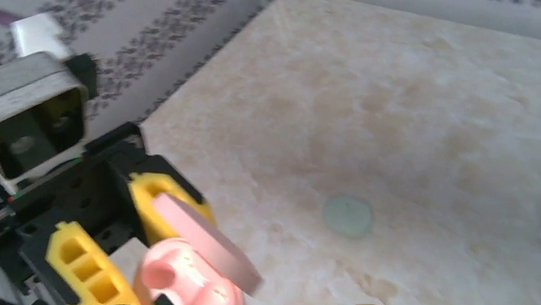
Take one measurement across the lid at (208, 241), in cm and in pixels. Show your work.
Real size ≈ 5.6 cm
Endpoints: (159, 195), (258, 287)
Size in pixels = sqrt((258 - 159)^2 + (287 - 195)^2) = 135 px
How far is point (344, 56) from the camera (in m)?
0.630
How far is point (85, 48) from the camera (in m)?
0.651
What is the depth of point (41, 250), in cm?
16.5
